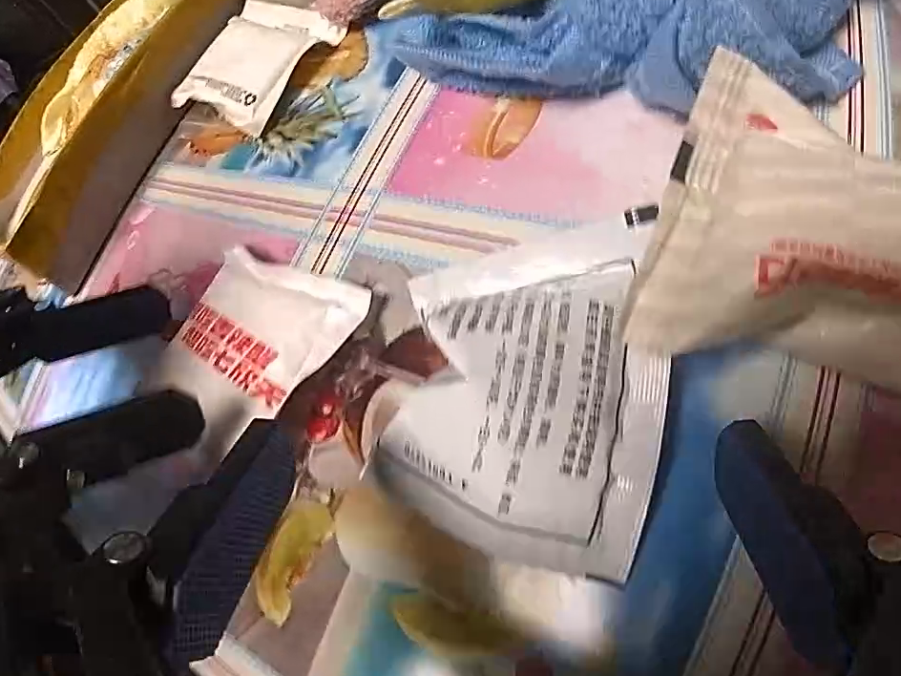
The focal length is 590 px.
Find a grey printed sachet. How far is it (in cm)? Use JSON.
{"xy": [548, 381], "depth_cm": 12.7}
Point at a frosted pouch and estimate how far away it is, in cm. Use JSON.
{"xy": [891, 306], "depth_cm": 9.5}
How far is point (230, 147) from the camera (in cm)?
23.2
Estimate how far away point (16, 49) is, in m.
2.815
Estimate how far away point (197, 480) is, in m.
0.154
